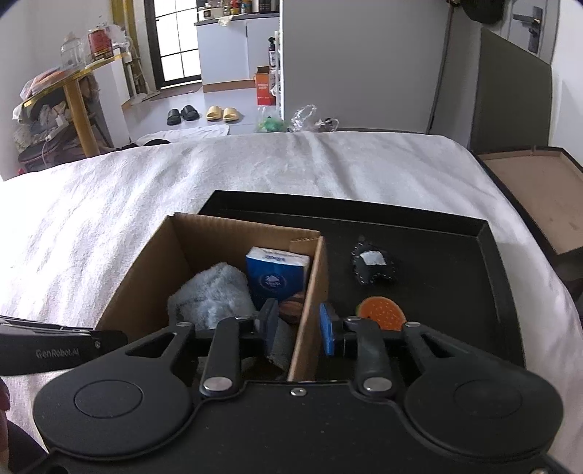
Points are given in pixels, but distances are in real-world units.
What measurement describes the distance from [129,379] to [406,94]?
1716 mm

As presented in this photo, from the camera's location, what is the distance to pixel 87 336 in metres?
0.107

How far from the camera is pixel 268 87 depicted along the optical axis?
71.61 inches

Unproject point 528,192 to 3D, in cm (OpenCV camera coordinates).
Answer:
(52.8, -10.9, 45.3)

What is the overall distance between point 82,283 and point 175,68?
318.0 cm

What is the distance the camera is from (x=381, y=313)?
0.247 meters

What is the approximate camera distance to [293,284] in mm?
231

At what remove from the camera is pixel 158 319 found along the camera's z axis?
22.5 cm

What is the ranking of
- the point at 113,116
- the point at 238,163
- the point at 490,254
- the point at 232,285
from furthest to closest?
the point at 113,116 > the point at 238,163 > the point at 490,254 > the point at 232,285

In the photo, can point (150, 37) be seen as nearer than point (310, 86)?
No

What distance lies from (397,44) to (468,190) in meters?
1.211

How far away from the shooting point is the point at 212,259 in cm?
26.6

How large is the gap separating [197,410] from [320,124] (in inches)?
59.24

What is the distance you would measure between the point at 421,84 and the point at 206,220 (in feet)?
5.258

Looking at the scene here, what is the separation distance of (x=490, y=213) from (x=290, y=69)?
1.263m

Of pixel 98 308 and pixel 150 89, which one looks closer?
pixel 98 308

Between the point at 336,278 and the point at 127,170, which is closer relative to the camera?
the point at 336,278

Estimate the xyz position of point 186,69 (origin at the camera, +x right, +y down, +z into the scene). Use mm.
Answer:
(-1290, -1951, 2485)

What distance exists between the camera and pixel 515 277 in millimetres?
298

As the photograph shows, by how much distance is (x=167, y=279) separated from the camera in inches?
9.52

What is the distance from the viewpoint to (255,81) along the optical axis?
181.0 centimetres

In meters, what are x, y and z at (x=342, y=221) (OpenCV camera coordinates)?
(0.060, -0.025, 0.376)

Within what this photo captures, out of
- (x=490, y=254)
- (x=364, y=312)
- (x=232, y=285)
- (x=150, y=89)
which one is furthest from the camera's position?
(x=150, y=89)
